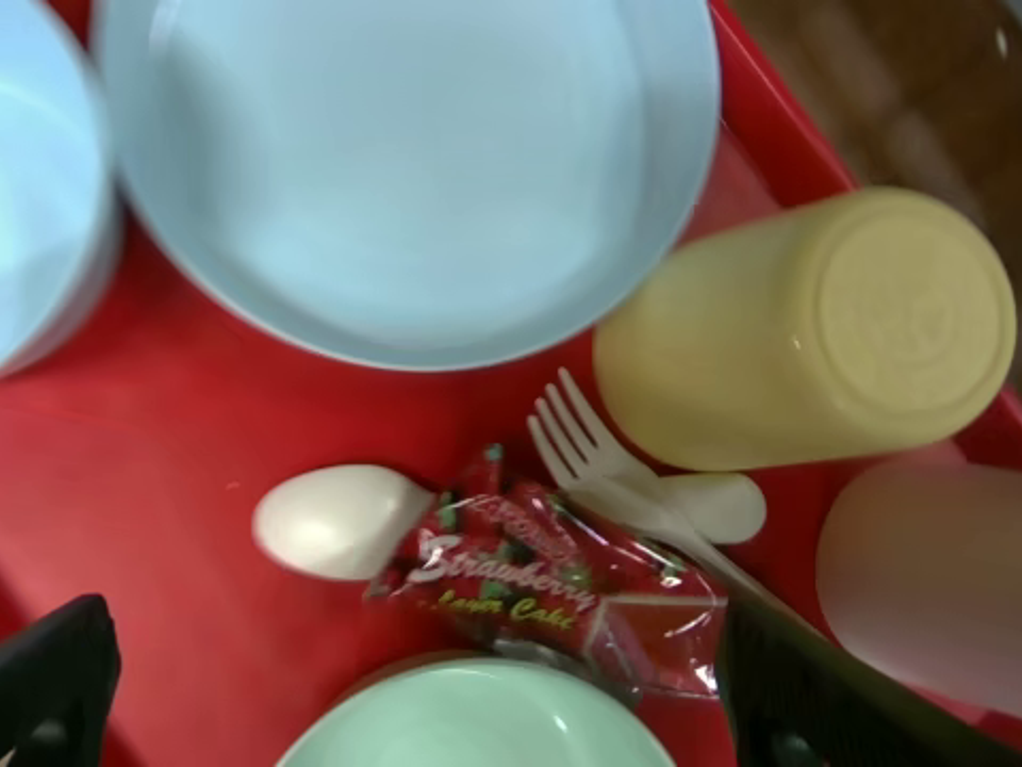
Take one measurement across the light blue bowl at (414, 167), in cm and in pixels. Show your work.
Physical size: about 16.5 cm
Edge pixels: (126, 185), (701, 185)
Size in pixels = 701 - 126 = 575 px
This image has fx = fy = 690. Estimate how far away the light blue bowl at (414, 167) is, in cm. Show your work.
Distance = focal length * physical size / size in pixels = 690 * 16.5 / 575 = 19.8 cm
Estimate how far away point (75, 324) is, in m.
0.199
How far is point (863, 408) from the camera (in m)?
0.141
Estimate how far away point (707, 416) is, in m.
0.174
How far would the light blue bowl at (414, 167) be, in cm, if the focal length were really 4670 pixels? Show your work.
Distance = focal length * physical size / size in pixels = 4670 * 16.5 / 575 = 134.0 cm
